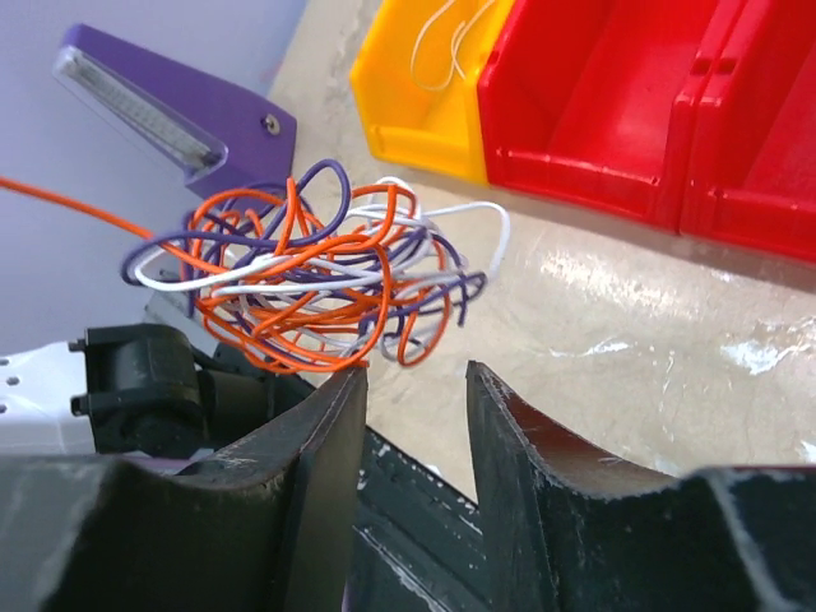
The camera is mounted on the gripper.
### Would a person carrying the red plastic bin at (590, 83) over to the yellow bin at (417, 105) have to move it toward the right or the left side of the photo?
left

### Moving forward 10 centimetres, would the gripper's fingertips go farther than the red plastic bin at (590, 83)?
no

